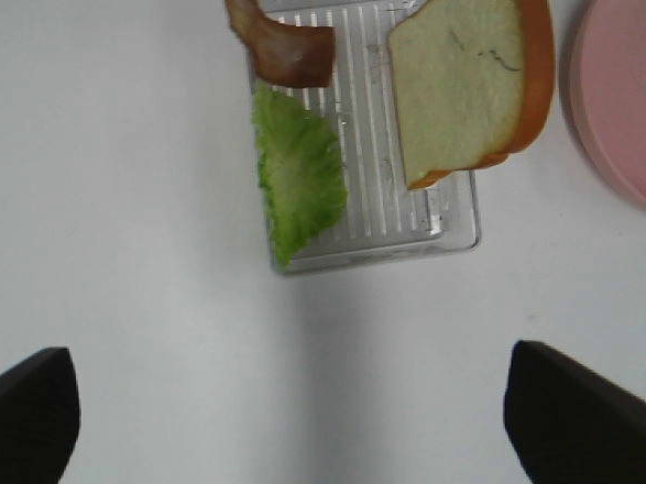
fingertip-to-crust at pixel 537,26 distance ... 21 cm
